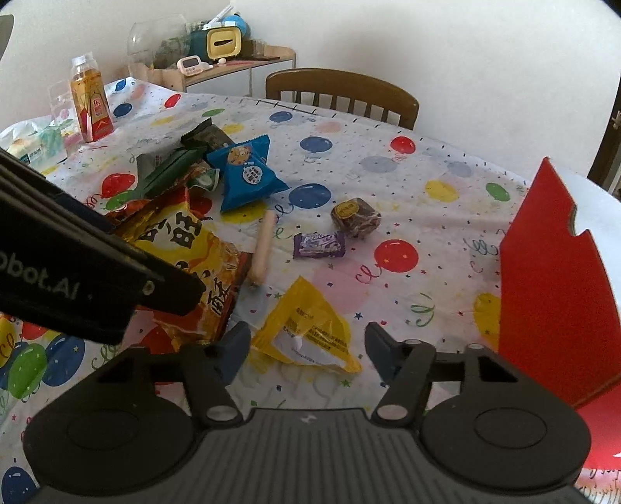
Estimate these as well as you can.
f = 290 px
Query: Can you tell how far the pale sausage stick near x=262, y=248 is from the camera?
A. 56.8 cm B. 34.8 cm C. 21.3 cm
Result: C.
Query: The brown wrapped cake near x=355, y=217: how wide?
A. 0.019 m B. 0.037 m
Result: B.
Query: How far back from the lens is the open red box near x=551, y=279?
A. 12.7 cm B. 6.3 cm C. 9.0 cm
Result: A.
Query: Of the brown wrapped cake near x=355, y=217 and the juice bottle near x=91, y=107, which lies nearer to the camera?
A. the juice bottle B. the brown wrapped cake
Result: B.
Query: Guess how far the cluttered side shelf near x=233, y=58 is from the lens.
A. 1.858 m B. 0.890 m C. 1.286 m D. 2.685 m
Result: B.
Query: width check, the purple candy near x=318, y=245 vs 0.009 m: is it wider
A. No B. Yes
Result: B.
